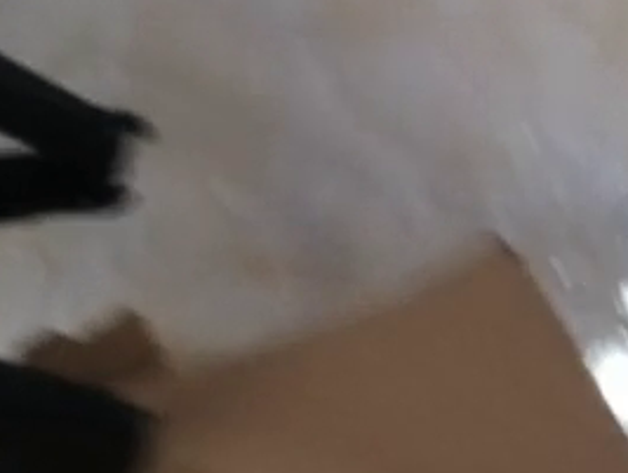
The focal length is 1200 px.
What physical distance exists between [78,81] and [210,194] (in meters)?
0.057

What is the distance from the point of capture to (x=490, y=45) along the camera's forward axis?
11.24 inches

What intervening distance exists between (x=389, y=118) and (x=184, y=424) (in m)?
0.129

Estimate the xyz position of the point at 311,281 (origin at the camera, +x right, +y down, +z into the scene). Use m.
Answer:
(-0.001, 0.010, 0.279)

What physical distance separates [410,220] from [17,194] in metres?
0.102

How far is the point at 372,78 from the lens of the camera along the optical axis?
0.294 metres

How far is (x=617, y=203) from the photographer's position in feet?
0.853

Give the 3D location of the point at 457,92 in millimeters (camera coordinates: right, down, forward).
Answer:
(34, -34, 284)

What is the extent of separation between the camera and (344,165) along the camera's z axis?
0.288 metres

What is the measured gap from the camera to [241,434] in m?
0.179

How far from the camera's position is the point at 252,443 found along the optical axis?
0.178 meters

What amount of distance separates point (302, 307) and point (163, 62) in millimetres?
83

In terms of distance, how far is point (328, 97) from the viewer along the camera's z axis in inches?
11.66

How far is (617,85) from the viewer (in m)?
0.270

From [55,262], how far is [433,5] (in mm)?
116

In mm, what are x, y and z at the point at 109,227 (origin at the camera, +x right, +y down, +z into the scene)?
(-52, -2, 305)

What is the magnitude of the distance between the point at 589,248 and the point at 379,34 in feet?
0.261

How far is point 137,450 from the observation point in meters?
0.160
